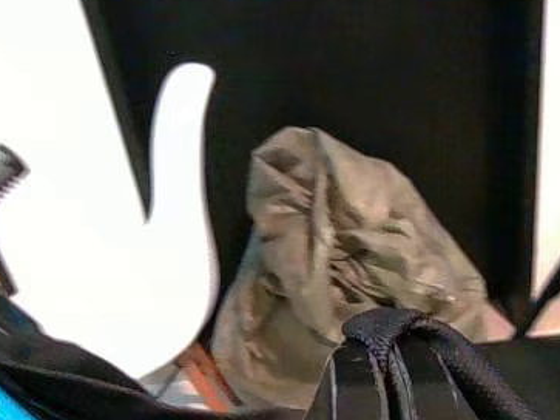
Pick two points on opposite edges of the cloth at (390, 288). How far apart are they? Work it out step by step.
Actual span ≈ 44.5 cm
Opposite edges: (244, 257), (482, 309)
Span in the image = sqrt((482 - 244)^2 + (309 - 257)^2) = 244 px
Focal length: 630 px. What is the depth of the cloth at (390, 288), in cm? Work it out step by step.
Distance from the camera = focal length * actual span / span in the image = 630 * 44.5 / 244 = 114.9 cm
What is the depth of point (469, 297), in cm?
103.0
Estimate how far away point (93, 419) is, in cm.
13.7
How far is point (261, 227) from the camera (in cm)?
111.6
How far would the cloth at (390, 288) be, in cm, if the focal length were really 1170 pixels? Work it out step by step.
Distance from the camera = focal length * actual span / span in the image = 1170 * 44.5 / 244 = 213.4 cm
